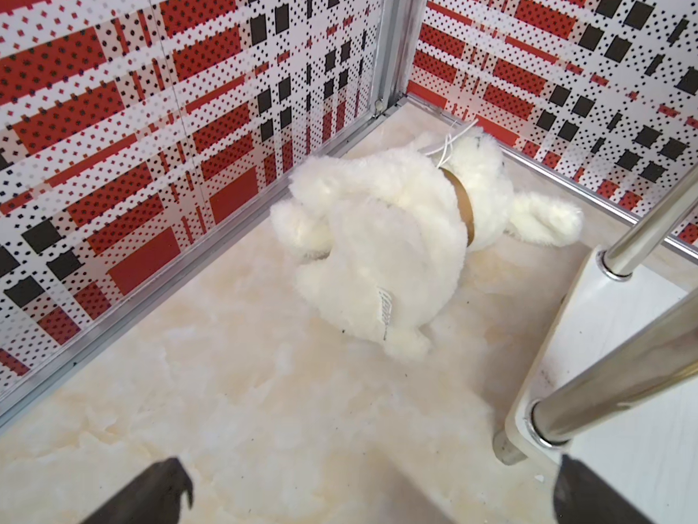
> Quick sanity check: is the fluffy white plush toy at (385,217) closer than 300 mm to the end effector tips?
yes
